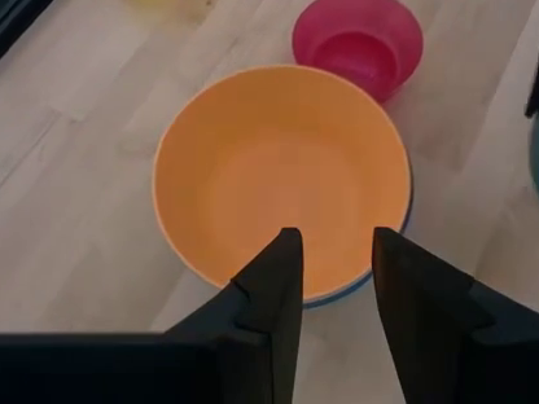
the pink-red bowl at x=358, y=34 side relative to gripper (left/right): Right.
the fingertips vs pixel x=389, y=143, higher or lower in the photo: Lower.
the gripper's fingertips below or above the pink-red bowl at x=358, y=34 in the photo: Below.
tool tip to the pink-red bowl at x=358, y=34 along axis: 36 centimetres.
